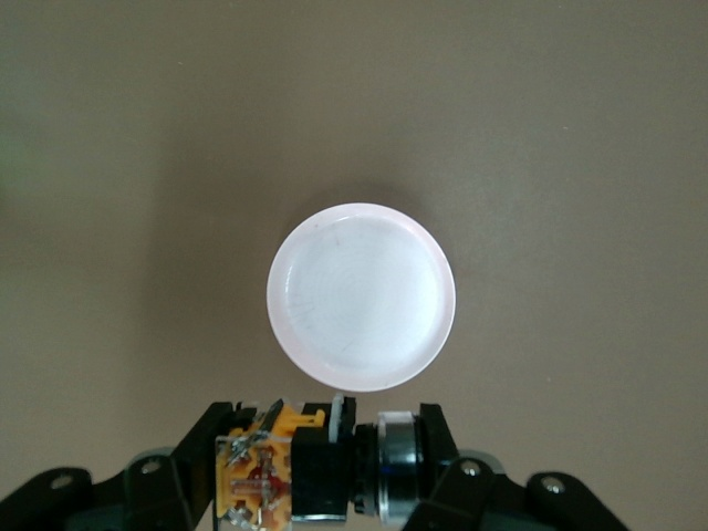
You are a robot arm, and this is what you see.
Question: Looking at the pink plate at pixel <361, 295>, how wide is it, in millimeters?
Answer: Approx. 186 mm.

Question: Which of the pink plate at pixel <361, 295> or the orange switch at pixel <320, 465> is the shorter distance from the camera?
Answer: The orange switch.

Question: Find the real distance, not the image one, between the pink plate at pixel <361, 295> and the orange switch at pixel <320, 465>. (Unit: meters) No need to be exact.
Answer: Approx. 0.30 m.

